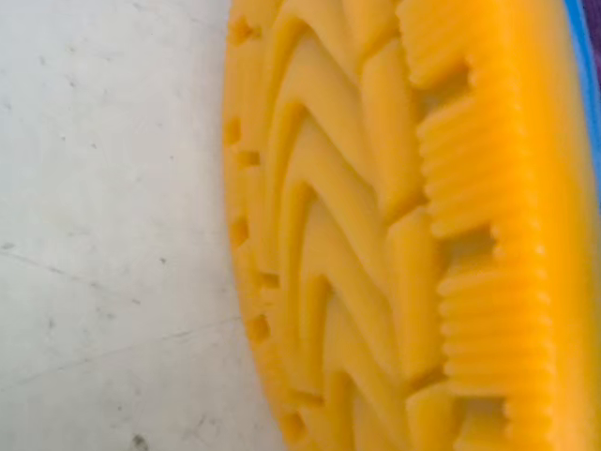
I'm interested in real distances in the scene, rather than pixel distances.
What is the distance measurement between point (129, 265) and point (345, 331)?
0.166 feet

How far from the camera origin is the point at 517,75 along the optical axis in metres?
0.059

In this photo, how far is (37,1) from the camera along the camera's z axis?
13.8 centimetres

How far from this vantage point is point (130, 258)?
0.131 m

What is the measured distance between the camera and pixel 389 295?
0.252 ft

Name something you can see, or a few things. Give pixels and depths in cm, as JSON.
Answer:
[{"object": "orange sole", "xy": [400, 202], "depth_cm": 7.2}]

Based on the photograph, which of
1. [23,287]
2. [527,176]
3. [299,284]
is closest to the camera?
[527,176]

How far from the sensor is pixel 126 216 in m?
0.132

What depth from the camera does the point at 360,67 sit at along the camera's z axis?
0.080 meters

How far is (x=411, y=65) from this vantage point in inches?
2.74

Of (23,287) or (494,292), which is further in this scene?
(23,287)

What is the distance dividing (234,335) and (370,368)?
49mm

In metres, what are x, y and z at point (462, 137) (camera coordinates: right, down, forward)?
(0.016, -0.008, 0.062)

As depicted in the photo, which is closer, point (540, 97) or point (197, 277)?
point (540, 97)

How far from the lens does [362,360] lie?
8.9 centimetres

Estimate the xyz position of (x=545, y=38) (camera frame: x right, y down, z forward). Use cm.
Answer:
(2.4, -1.8, 6.0)

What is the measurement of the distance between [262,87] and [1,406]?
0.064 meters

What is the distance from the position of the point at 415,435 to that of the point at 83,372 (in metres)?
0.071
